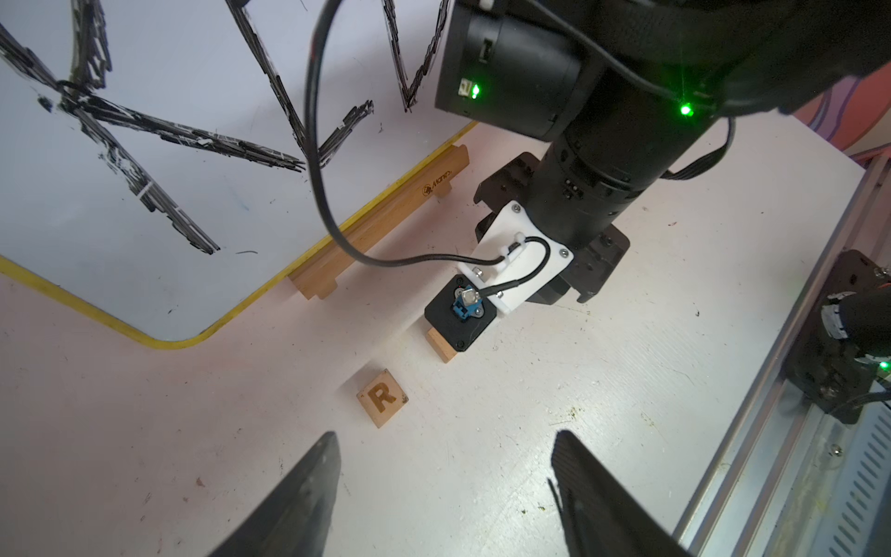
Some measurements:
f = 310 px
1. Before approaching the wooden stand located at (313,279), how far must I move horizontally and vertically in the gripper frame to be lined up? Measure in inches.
To center the wooden stand located at (313,279) on the tool axis, the gripper moves 4.1 inches to the left and 1.1 inches down.
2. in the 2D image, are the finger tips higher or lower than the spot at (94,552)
The finger tips are higher in the 2D image.
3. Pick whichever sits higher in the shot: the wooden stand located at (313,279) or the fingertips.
In the shot, the wooden stand located at (313,279) appears higher than the fingertips.
